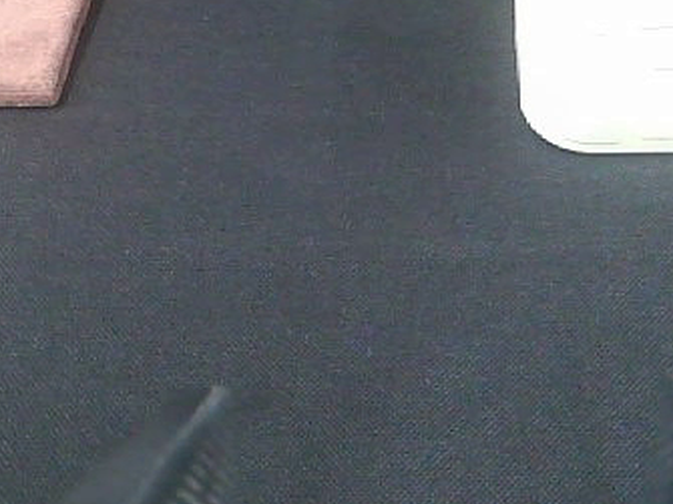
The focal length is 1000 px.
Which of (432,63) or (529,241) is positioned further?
(432,63)

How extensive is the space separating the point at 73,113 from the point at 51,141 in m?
0.02

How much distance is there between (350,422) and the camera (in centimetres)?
39.3

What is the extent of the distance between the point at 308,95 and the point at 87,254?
0.430 feet

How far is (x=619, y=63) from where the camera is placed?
0.40 metres

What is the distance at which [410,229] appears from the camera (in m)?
0.45

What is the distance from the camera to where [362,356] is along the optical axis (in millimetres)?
410

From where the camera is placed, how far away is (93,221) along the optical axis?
461 millimetres

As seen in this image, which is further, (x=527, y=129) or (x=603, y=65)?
(x=527, y=129)

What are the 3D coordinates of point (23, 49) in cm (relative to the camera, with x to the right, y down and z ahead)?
(-15.6, -10.2, 51.9)

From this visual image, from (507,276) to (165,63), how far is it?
21.3cm

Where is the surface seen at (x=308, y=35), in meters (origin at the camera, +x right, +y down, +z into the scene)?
(-0.015, -0.114, 0.526)

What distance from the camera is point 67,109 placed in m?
0.51

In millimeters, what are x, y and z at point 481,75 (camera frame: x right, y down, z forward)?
(73, -89, 500)

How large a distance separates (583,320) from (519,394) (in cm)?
4.5

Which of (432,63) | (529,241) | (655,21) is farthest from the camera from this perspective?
(432,63)

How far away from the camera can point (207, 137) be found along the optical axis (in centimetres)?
48.8

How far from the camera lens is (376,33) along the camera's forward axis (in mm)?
524

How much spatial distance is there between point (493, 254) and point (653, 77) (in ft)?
0.33

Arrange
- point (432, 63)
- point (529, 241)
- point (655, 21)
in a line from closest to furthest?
point (655, 21) → point (529, 241) → point (432, 63)

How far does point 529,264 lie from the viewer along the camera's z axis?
0.43 m

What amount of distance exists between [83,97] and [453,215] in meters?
0.20

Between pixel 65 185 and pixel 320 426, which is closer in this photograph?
pixel 320 426
